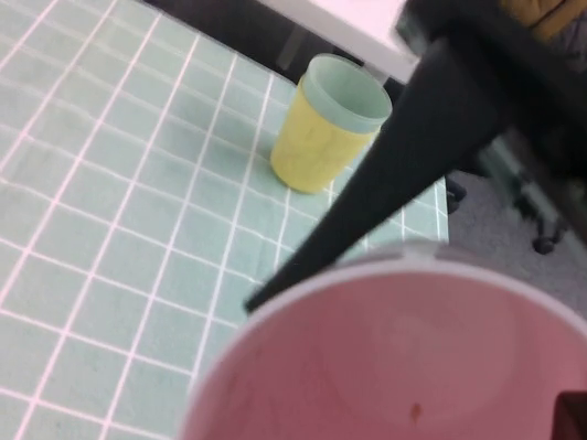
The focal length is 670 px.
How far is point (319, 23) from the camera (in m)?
0.858
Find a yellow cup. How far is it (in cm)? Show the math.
Position in the image: (326, 124)
Opposite edges: (288, 186), (362, 69)
Size in the image = √((362 - 288)² + (186 - 69)²) = 138 px
True size ≈ 11.8 cm
Distance = focal length · true size / size in the image = 670 · 11.8 / 138 = 57.3 cm
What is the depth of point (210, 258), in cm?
48.8
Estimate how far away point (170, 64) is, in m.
0.610
